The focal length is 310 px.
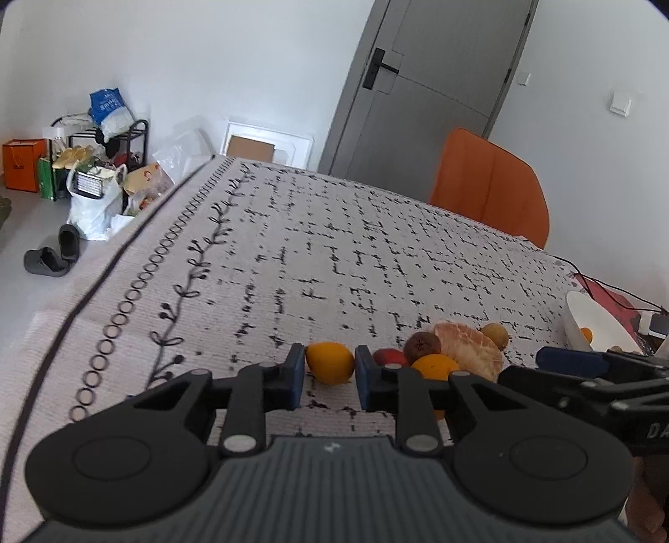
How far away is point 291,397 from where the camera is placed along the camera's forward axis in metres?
0.094

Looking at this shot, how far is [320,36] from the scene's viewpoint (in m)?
1.196

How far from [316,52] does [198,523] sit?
5.528 ft

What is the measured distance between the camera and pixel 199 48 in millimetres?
1156

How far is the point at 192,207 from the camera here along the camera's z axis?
0.275 metres

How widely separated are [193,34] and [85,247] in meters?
1.198

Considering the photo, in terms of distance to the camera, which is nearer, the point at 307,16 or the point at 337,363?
the point at 337,363

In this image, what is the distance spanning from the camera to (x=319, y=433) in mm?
145

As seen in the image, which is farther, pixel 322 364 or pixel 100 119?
pixel 100 119

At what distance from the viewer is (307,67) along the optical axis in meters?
1.294

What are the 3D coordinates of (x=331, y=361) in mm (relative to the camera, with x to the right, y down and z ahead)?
(-1, 40, 149)

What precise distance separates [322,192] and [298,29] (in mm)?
1364

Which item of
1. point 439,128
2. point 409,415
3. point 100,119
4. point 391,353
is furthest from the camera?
point 439,128

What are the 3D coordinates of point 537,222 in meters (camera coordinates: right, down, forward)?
(0.618, -0.172, 0.783)

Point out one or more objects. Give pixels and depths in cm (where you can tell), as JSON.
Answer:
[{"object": "red fruit", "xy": [387, 356]}, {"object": "desk", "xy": [317, 259], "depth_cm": 26.3}, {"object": "dark brown fruit", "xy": [422, 345], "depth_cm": 19.4}, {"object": "small orange fruit", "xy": [330, 361], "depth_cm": 14.9}]

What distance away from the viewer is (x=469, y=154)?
69.7 cm

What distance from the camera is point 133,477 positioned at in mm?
42

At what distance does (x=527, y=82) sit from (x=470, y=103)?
1.248ft
